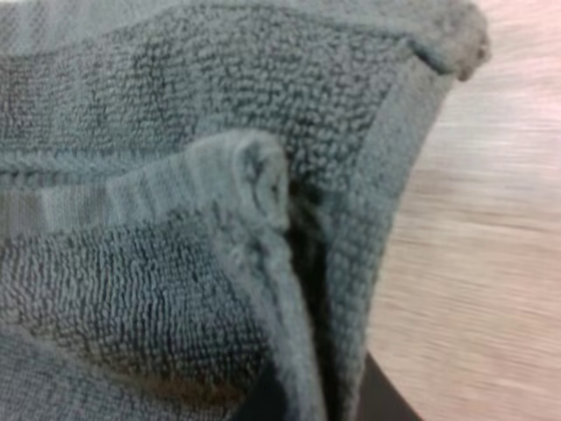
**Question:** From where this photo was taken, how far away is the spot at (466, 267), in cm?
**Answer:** 15.2 centimeters

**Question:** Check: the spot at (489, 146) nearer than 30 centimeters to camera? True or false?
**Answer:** True

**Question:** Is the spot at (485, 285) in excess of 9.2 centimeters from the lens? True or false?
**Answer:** True

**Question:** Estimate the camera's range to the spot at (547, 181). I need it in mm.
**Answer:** 145 millimeters

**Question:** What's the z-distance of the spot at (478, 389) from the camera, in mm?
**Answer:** 155 millimeters

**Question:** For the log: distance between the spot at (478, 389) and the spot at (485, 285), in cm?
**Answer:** 3.1 centimeters

